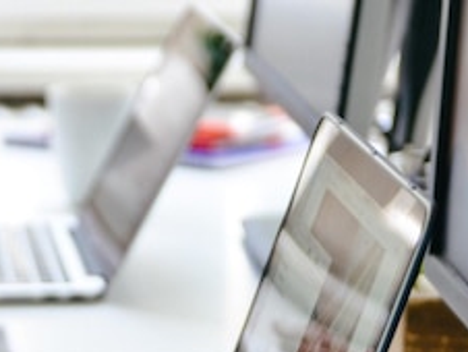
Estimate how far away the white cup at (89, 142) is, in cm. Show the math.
Edge pixels: (76, 82), (76, 203)
Real size ≈ 9.6 cm
Size in the image = 203 − 82 = 121 px
Focal length ≈ 3130 px
Depth = focal length × real size / size in the image = 3130 × 9.6 / 121 = 248.3 cm
